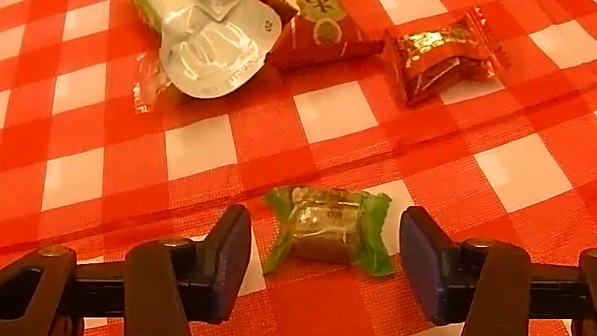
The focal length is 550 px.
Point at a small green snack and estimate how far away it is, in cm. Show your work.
Location: (323, 223)
Opposite edges: (328, 261), (330, 189)
Size in pixels = sqrt((330 - 328)**2 + (261 - 189)**2) = 72 px
Actual size ~ 2.4 cm
Depth = focal length * actual size / size in pixels = 550 * 2.4 / 72 = 18.3 cm
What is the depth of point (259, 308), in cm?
16.3
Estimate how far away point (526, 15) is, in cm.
25.2
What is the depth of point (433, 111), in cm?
21.5
